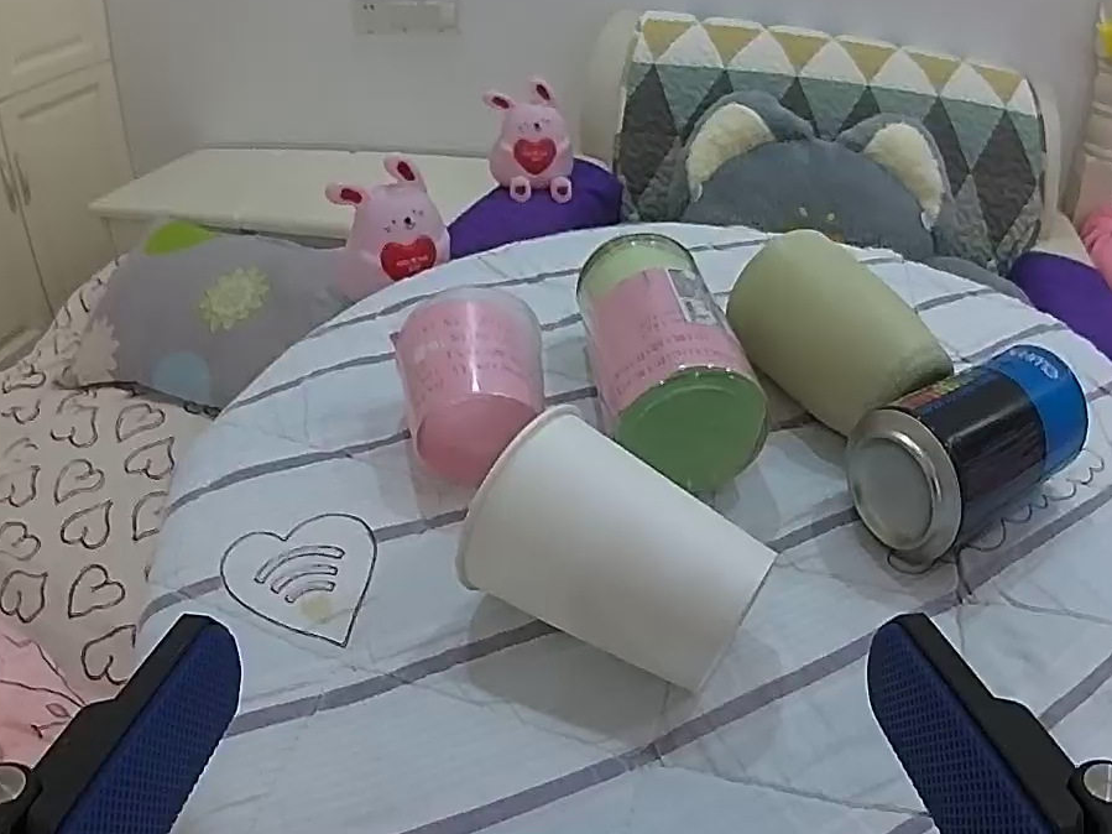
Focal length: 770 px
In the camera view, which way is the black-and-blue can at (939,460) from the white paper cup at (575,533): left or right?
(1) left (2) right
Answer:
2
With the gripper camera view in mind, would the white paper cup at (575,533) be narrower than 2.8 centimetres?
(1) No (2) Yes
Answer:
1
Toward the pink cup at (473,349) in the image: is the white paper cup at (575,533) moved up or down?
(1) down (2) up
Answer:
2
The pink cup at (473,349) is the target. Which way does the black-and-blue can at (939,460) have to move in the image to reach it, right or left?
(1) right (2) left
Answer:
2
